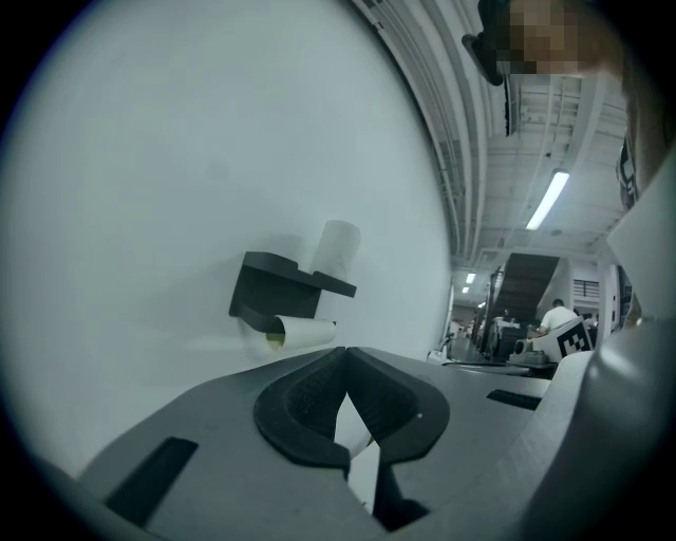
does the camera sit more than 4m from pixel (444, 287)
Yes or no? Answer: No
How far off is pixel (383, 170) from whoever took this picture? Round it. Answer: 0.51m
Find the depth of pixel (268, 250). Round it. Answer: 0.24m
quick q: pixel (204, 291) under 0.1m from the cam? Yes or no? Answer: No
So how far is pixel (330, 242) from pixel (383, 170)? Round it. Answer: 0.44m
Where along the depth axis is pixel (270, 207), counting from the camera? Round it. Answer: 0.23m
